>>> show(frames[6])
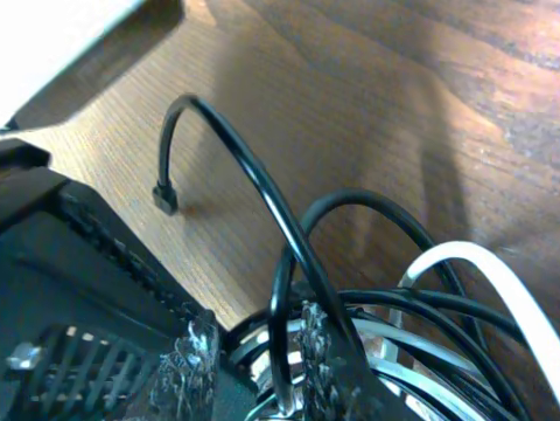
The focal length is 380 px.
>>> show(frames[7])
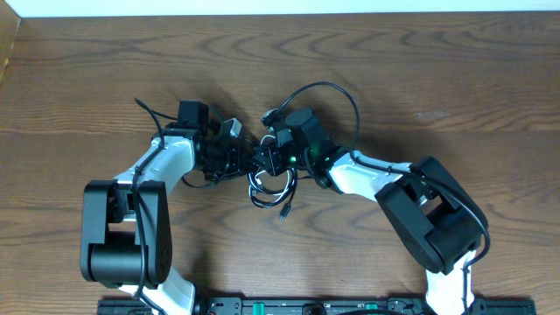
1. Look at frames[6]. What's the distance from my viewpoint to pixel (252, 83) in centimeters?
about 18.0 cm
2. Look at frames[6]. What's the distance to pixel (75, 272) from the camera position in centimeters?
about 7.8 cm
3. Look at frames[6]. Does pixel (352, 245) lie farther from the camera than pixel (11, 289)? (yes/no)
yes
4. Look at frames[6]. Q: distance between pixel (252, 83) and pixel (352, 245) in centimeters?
about 9.4 cm
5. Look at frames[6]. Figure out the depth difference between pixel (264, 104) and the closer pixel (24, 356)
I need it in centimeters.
about 9.9 cm
